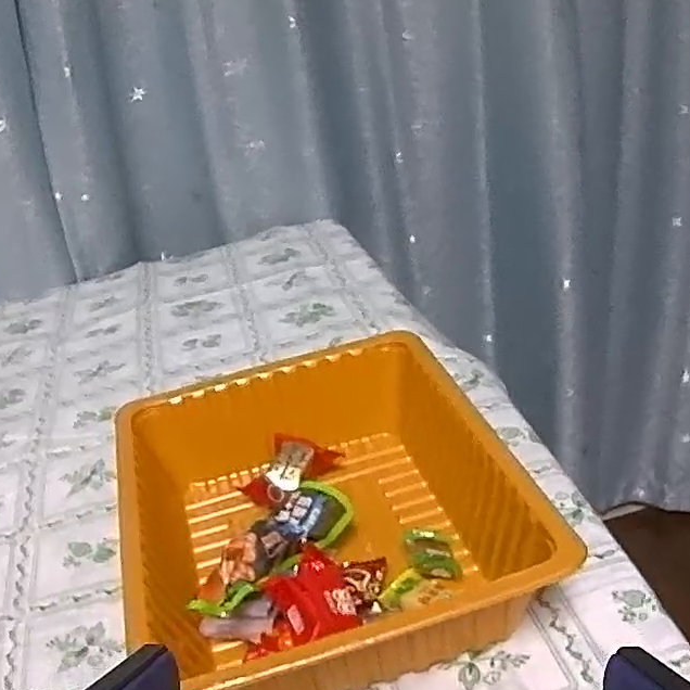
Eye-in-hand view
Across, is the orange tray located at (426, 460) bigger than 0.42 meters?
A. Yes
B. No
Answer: B
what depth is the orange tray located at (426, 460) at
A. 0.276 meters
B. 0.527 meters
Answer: B
